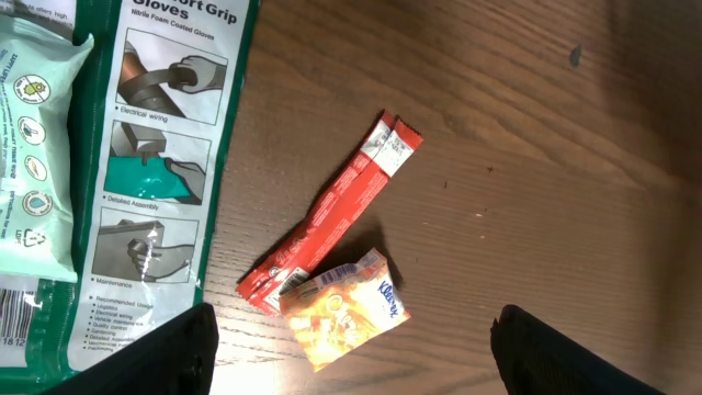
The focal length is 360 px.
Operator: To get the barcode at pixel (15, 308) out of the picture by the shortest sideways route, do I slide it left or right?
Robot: left
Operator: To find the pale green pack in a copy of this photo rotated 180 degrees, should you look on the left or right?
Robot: right
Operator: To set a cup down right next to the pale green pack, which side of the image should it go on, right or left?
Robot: left
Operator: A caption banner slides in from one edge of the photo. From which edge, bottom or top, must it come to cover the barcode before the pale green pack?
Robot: bottom
